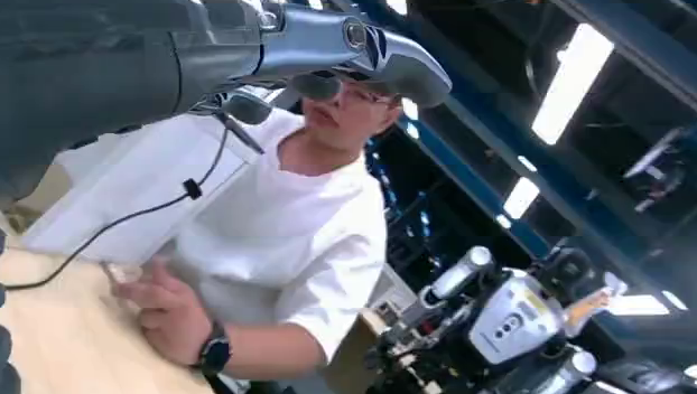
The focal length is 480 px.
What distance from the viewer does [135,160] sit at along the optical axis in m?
0.522

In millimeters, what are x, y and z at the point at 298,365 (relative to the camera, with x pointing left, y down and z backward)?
(81, 272, -768)

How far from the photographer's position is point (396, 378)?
81.78 inches

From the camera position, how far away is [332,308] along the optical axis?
2.694ft

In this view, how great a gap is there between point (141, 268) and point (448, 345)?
1625mm

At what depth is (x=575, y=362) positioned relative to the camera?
1.889 meters

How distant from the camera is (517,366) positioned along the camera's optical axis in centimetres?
196.4

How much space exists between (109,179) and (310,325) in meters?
0.416

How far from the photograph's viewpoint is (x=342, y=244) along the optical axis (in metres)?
0.869

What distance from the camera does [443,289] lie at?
206.0 cm

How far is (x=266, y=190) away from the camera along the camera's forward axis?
858 mm

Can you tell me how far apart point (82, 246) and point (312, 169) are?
41.7 cm

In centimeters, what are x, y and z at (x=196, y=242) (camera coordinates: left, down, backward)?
(27.5, 8.2, -86.0)

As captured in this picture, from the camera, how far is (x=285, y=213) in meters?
0.859

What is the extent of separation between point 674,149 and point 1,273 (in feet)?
7.717

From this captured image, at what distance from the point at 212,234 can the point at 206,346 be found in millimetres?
279

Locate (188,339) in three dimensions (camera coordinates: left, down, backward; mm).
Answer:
(204, 183, -602)
